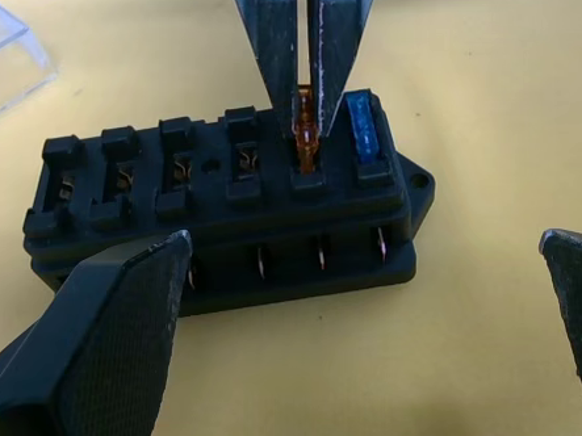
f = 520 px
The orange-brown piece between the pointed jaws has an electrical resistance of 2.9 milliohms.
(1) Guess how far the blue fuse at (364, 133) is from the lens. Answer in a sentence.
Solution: The camera is 120 millimetres from the blue fuse at (364, 133).
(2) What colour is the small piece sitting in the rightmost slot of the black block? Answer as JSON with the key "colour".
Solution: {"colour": "blue"}
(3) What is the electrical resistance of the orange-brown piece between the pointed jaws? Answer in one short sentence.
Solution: Its electrical resistance is 2.9 milliohms.
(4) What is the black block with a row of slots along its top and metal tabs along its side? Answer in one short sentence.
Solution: It is a fuse box.
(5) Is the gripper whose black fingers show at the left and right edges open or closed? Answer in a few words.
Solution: It is open.
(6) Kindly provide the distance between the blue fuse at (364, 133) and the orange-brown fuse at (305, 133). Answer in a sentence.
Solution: They're about 15 millimetres apart.
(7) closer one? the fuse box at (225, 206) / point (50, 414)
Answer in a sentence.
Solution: Point (50, 414) is the nearer one.
